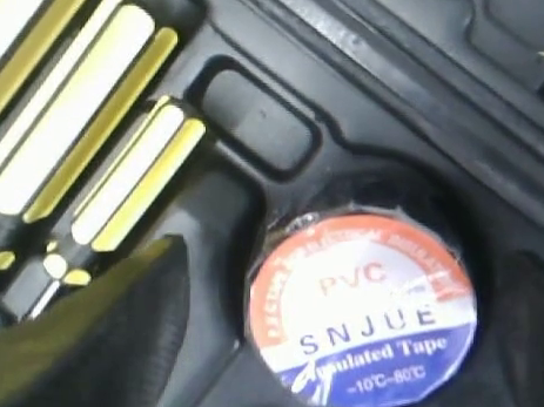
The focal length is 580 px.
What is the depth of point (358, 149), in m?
0.136
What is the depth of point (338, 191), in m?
0.134
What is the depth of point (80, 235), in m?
0.141
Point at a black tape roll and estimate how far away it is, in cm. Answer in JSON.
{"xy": [360, 323], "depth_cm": 12.8}
